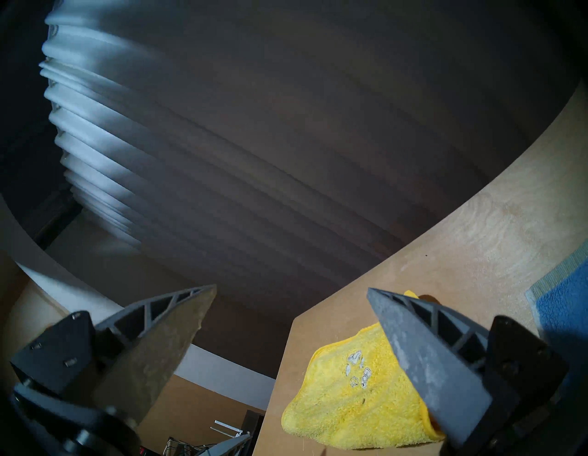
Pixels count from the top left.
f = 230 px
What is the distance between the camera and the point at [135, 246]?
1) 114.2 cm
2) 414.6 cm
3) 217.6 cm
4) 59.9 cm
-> 3) 217.6 cm
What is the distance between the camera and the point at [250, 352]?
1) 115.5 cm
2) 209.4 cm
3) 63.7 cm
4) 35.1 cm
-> 2) 209.4 cm
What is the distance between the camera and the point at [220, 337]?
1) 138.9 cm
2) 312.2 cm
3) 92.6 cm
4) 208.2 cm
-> 4) 208.2 cm
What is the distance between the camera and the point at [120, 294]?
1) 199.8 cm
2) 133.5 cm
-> 1) 199.8 cm
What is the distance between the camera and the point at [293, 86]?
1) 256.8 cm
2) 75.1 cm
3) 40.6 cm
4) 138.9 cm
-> 2) 75.1 cm
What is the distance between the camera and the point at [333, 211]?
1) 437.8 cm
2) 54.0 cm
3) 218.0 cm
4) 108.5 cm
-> 4) 108.5 cm
